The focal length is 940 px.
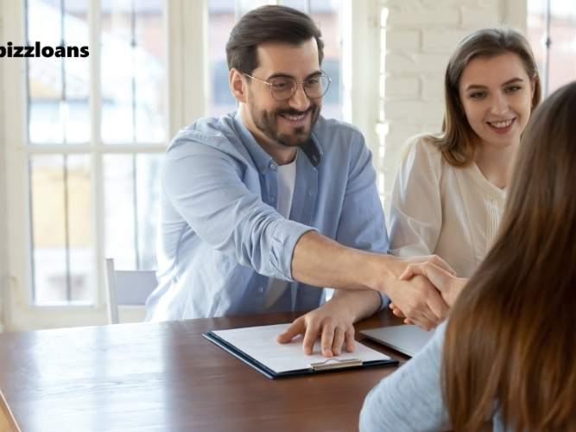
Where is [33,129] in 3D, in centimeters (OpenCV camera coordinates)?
(-95, -32, 349)

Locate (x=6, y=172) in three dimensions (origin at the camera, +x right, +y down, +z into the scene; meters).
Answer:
(-1.03, -0.16, 3.44)

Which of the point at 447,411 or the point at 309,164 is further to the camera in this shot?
the point at 309,164

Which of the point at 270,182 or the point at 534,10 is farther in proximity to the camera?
the point at 534,10

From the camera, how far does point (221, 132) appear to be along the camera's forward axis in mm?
2309

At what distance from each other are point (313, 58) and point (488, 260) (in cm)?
131

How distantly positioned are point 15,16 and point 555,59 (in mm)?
2029

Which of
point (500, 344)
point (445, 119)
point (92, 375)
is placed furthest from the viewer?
point (445, 119)

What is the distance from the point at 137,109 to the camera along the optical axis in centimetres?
352

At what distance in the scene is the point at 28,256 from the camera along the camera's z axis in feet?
11.5

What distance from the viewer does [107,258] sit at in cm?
236

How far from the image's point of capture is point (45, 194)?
11.6ft

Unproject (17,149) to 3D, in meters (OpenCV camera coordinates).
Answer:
(-0.99, -0.24, 3.44)

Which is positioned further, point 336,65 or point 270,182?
point 336,65

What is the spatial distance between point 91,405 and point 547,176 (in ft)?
2.54

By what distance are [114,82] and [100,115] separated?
136 millimetres

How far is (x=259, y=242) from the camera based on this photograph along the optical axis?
195 cm

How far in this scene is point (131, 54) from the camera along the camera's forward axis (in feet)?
11.5

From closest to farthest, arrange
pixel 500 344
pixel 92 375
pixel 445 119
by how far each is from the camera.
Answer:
pixel 500 344 < pixel 92 375 < pixel 445 119

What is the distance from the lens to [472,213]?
2.50 meters

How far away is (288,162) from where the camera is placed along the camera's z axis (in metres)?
2.38

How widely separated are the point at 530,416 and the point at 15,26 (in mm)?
2791

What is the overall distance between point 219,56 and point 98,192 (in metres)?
0.68
